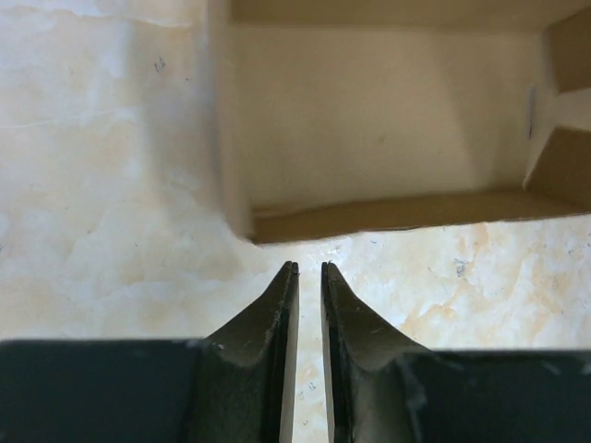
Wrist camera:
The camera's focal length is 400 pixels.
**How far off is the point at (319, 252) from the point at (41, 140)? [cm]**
13.3

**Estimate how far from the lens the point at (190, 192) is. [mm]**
185

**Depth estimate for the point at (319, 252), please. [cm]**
20.8

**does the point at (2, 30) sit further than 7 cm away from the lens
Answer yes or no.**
yes

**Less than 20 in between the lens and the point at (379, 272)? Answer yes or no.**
yes

